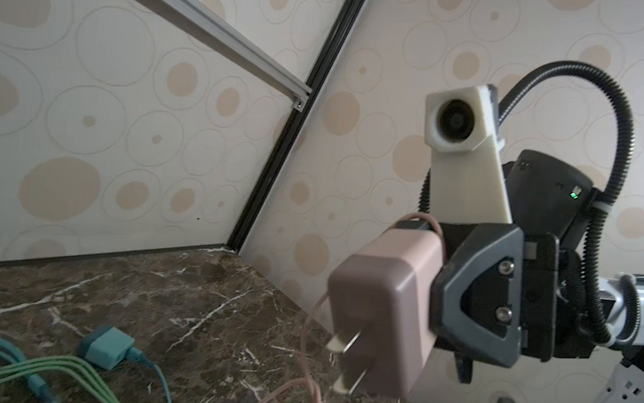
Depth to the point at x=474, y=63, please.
The point at x=474, y=63 sits about 0.734 m away.
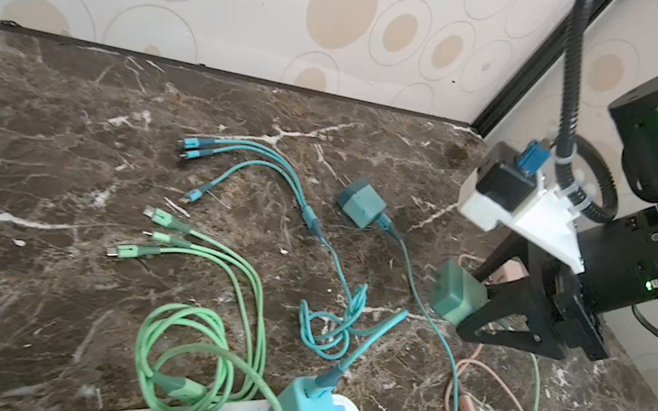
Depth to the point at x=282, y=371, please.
The point at x=282, y=371 sits about 0.350 m away.
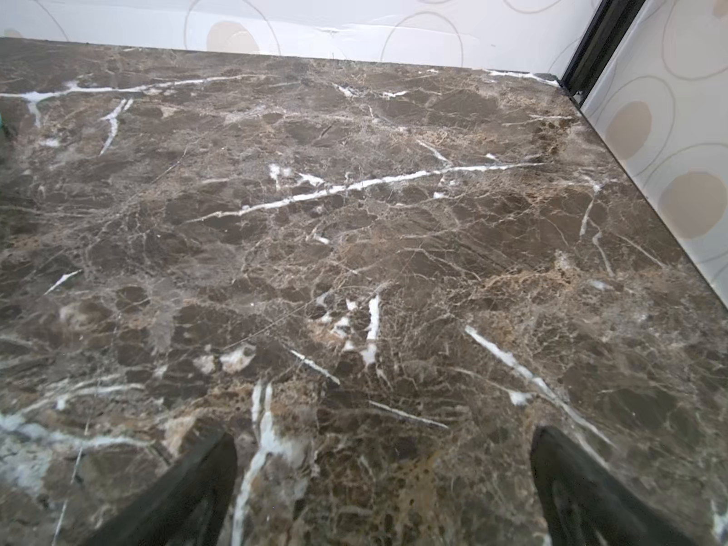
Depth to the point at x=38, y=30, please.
The point at x=38, y=30 sits about 0.351 m away.
